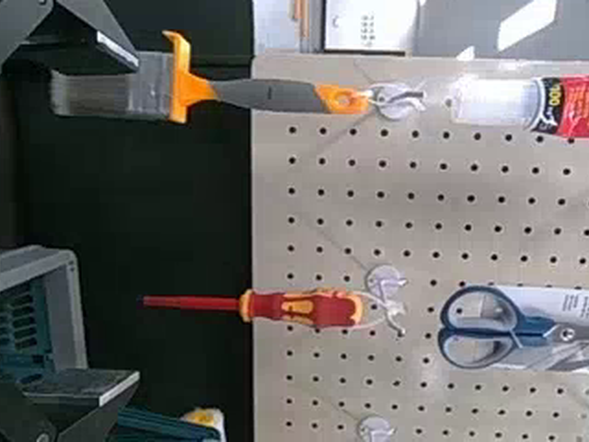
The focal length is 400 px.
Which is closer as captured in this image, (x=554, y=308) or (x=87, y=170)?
(x=554, y=308)

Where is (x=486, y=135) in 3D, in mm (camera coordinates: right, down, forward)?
(179, -80, 355)

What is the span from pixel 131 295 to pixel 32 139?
19.0cm

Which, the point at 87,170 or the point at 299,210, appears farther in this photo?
the point at 87,170

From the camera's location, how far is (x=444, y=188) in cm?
37.1

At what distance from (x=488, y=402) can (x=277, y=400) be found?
0.230 metres

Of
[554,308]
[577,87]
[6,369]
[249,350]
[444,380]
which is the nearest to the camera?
[577,87]

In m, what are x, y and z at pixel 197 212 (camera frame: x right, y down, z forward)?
(-0.099, -0.008, 0.426)

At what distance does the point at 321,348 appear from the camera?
42.1 cm

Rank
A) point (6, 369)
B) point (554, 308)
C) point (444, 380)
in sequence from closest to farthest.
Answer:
point (554, 308), point (6, 369), point (444, 380)

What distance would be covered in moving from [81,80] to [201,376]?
32.5cm

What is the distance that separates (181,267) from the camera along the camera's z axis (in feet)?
1.442

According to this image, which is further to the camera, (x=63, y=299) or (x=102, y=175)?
(x=102, y=175)

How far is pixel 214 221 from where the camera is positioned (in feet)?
1.395

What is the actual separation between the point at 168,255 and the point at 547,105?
1.222ft

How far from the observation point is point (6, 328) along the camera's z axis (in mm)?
328

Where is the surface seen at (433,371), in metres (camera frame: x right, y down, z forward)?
(0.147, 0.160, 0.409)

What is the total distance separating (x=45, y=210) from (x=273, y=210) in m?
0.248

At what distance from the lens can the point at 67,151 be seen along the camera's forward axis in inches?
17.05

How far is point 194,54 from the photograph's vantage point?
1.398ft

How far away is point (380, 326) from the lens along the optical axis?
40.7 centimetres

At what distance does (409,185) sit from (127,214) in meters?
0.291

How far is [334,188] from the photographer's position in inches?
15.22
